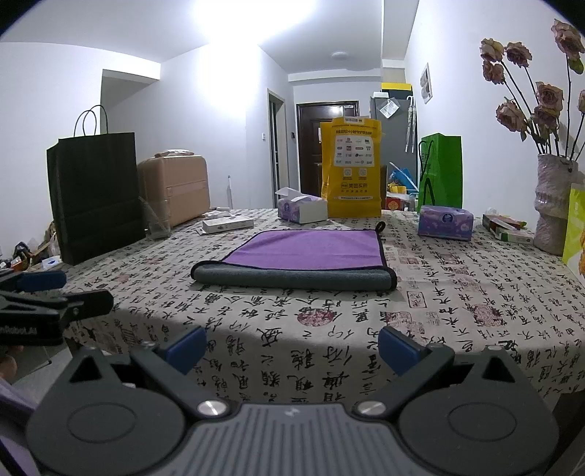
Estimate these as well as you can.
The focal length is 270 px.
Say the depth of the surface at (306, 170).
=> 194.5 inches
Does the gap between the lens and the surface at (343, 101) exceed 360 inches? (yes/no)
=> no
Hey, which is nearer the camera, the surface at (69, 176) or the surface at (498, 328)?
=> the surface at (498, 328)
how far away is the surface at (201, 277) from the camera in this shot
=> 15.5 inches
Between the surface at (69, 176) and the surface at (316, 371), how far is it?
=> 26.8 inches
